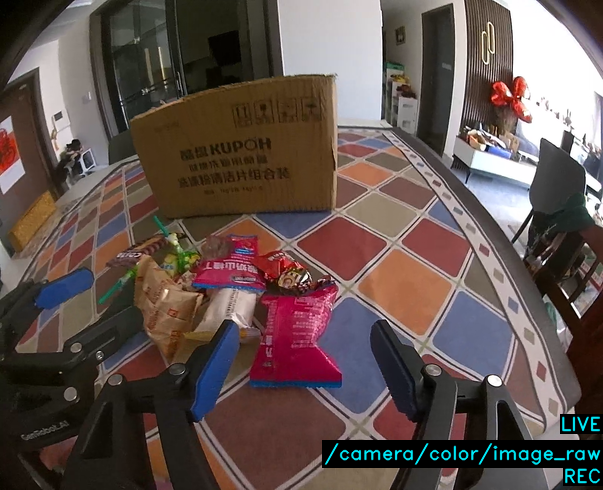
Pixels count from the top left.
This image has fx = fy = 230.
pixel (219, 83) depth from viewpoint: 2550 mm
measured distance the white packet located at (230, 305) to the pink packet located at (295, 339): 49 mm
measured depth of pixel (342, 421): 111 mm
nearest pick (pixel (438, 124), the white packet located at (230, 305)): The white packet located at (230, 305)
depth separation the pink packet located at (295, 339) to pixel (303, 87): 27 mm
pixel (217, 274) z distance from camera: 168 mm
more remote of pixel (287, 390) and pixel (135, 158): Pixel (135, 158)
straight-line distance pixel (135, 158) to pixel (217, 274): 811 mm
